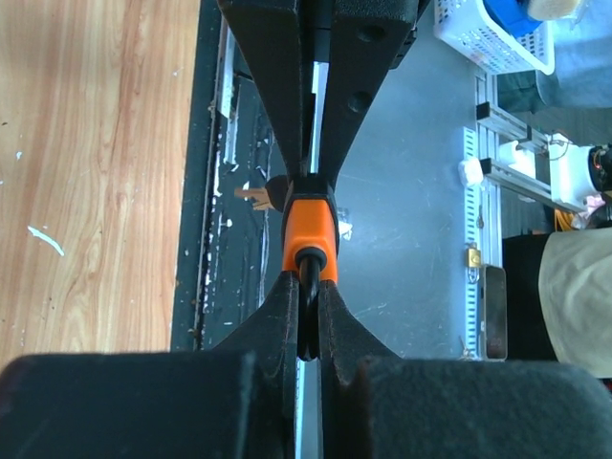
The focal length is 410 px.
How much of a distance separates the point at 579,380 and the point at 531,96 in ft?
3.579

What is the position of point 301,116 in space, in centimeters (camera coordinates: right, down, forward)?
(-0.2, -4.2, 15.2)

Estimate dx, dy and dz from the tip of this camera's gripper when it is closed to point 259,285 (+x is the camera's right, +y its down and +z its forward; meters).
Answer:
(-0.052, 0.041, 0.303)

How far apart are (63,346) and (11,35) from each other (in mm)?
258

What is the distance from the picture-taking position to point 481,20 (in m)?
0.634

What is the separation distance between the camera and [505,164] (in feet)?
2.520

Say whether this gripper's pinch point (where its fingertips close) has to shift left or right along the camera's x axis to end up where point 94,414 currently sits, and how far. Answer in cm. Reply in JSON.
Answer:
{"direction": "left", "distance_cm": 1.7}

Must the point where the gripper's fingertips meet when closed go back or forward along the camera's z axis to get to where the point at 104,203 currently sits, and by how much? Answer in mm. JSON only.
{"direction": "forward", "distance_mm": 219}

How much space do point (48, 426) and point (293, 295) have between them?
3.58 inches

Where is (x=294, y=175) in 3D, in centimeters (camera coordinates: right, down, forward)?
(-0.5, -2.2, 17.2)

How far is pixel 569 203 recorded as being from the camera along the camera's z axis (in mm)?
898

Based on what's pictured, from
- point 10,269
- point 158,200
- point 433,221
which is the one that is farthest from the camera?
point 433,221

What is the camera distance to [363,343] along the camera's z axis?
0.086m

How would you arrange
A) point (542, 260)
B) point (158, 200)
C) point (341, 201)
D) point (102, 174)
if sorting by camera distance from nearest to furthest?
point (102, 174), point (158, 200), point (341, 201), point (542, 260)

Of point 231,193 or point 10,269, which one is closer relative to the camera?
point 10,269

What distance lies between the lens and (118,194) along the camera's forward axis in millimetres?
376

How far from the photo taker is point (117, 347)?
0.362m

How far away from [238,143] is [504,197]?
0.592 meters

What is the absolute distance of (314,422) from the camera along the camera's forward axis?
0.477 metres

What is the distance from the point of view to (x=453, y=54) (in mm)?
745

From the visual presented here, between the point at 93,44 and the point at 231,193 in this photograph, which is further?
the point at 231,193

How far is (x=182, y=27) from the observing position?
0.431 m

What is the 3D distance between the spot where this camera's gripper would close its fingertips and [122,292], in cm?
27.8

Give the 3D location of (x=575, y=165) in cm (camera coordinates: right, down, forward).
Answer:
(58.1, -13.7, 87.9)

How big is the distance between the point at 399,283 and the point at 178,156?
34.9 cm

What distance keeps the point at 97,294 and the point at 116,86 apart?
0.191 m

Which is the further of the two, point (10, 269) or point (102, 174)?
point (102, 174)
